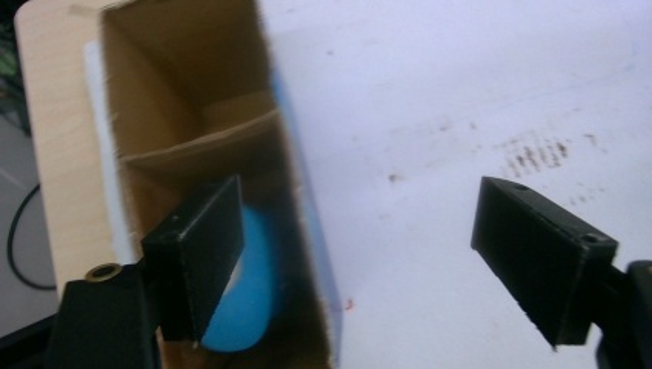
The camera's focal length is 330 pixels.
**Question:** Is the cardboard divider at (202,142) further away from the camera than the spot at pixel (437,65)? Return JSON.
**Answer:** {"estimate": false}

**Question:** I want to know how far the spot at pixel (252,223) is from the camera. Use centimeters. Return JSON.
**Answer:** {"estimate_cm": 18.5}

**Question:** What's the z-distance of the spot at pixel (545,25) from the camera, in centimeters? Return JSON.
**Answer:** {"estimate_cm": 36.4}

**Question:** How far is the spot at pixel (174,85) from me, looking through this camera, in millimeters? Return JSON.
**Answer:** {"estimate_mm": 295}

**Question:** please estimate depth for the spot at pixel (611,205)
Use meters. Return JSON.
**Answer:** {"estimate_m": 0.337}

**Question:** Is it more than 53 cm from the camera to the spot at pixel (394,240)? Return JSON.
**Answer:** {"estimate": false}

